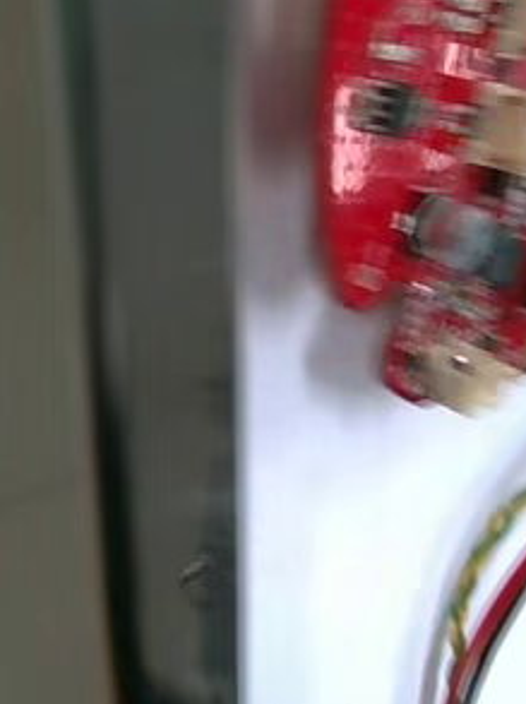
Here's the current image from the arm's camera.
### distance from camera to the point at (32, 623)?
13.7 centimeters

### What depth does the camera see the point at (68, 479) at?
13.0 centimeters

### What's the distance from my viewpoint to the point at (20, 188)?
10.9 centimeters

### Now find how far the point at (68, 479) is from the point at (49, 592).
1.8 centimeters

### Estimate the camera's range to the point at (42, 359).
12.0 centimeters

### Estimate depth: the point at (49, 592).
13.6 centimeters

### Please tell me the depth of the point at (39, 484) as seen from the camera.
12.8 centimeters

